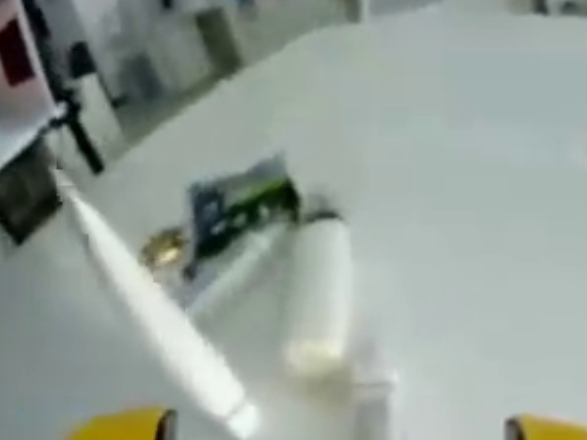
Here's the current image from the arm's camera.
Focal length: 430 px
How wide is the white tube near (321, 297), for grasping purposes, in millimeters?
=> 41 millimeters
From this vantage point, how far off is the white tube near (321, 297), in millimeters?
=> 267 millimeters
